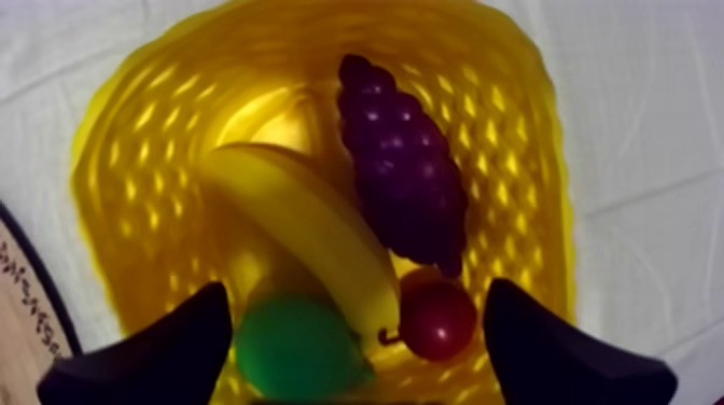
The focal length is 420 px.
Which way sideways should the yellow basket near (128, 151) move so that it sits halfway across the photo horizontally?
Right
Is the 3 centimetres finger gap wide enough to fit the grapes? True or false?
False
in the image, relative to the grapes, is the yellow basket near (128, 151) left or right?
Left
